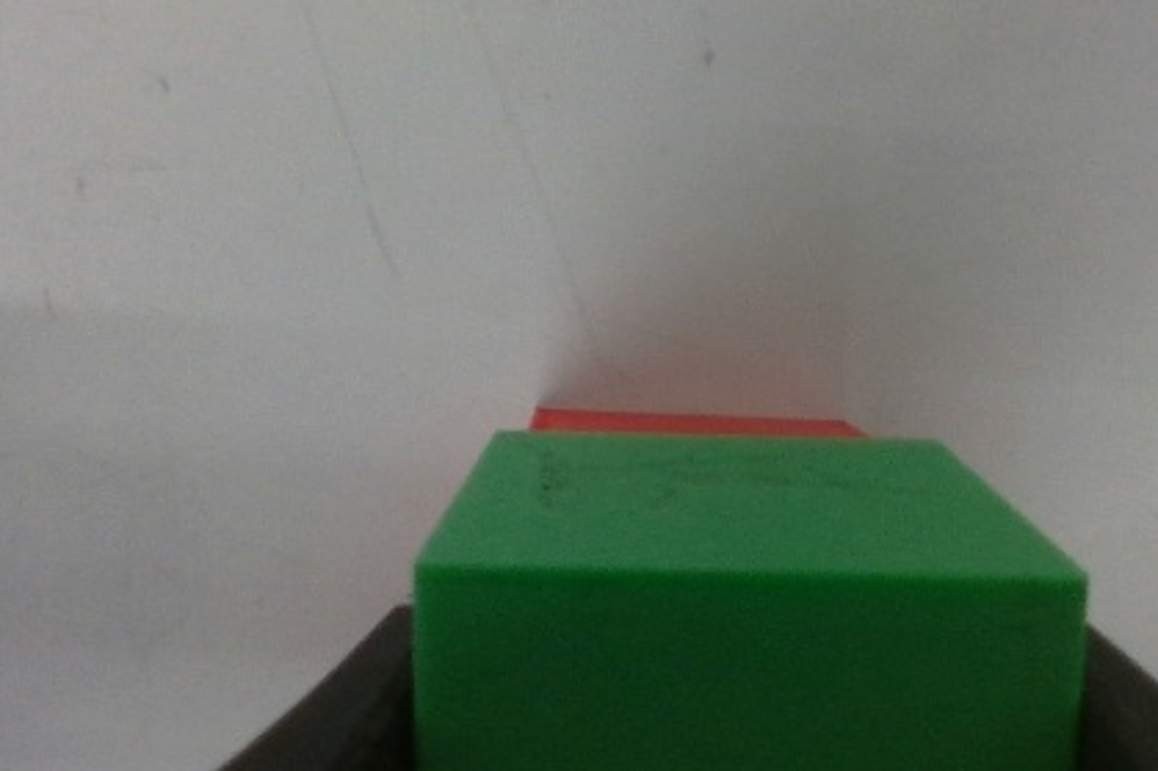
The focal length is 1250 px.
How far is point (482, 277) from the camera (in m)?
0.192
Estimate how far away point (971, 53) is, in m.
0.192
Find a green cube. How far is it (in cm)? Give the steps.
Location: (742, 650)
Edges: (413, 657), (1084, 657)
Apparent size = 1084 - 413 = 671 px
Actual size ≈ 5.3 cm
Depth = focal length * actual size / apparent size = 1250 * 5.3 / 671 = 9.9 cm
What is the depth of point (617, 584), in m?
0.095
